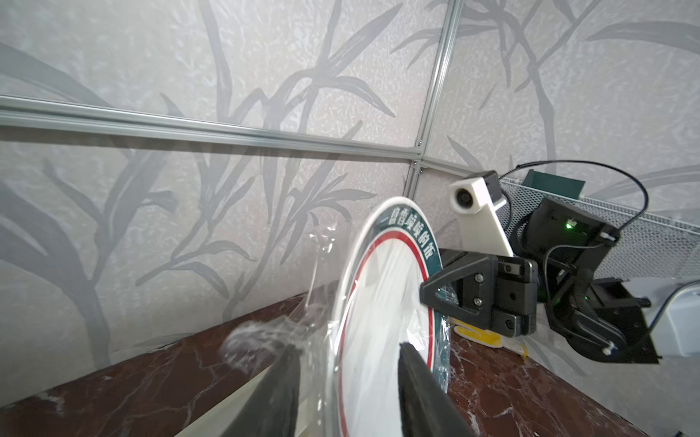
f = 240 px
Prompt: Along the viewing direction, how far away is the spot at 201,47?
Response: Roughly 15.0 inches.

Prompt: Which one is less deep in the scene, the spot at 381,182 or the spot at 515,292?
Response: The spot at 515,292.

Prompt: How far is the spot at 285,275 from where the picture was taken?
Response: Roughly 25.5 inches.

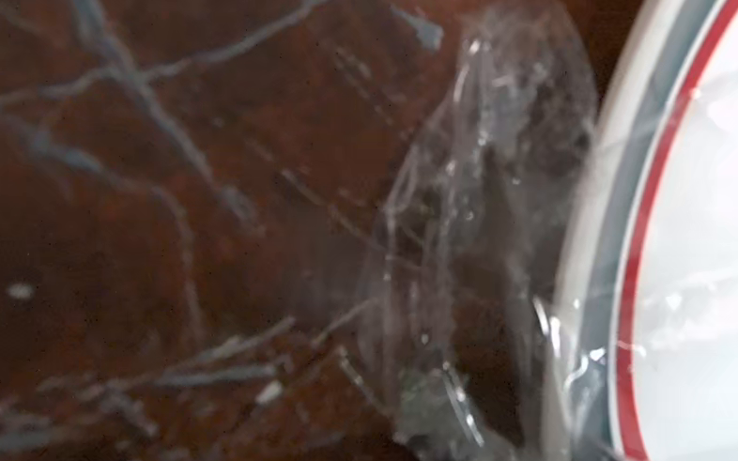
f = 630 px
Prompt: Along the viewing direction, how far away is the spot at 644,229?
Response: Roughly 3.8 inches.

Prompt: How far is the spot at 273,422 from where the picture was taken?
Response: Roughly 3.5 inches.

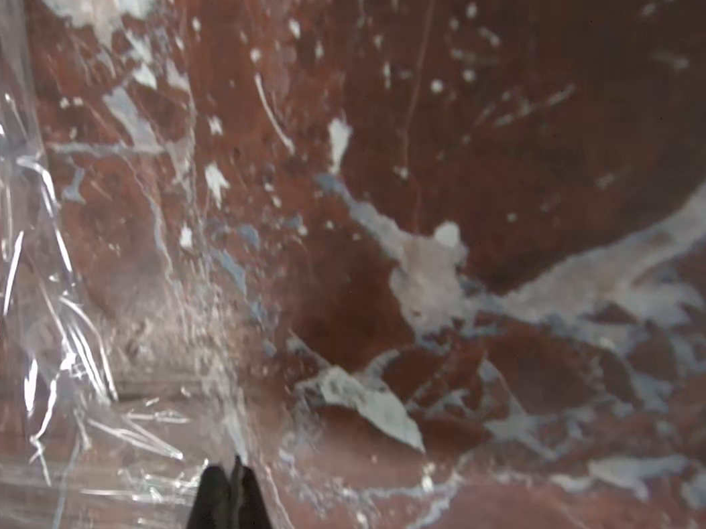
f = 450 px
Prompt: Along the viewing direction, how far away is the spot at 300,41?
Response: Roughly 3.6 inches.

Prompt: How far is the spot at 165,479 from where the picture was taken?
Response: Roughly 4.9 inches.

